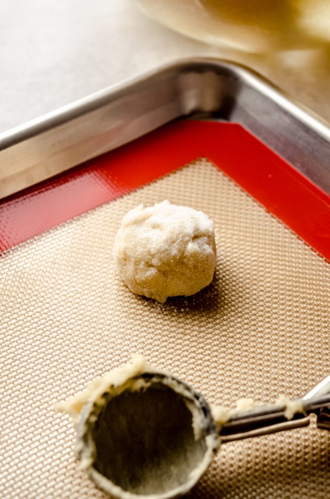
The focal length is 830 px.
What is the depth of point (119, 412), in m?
0.269
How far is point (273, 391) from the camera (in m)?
0.304
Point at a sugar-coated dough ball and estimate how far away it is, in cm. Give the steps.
Pixel: (166, 251)
Edge pixels: (114, 250), (214, 252)
Apparent span = √((214 - 114)² + (252 - 250)²) = 100 px
Physical span ≈ 3.9 cm
Distance from the camera = focal length × physical span / apparent span = 830 × 3.9 / 100 = 32.4 cm
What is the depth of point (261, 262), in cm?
34.1
